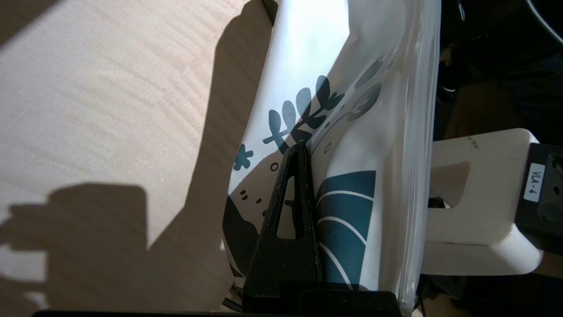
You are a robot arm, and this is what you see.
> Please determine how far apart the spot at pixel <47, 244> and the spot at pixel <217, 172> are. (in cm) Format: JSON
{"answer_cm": 10.7}
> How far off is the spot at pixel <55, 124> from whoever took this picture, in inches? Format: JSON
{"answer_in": 6.6}
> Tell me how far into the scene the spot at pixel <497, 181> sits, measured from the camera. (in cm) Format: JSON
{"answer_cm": 28.2}
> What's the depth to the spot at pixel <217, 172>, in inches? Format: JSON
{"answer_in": 8.4}
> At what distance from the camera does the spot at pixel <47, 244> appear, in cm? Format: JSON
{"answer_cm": 15.9}
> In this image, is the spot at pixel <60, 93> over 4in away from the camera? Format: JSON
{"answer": true}
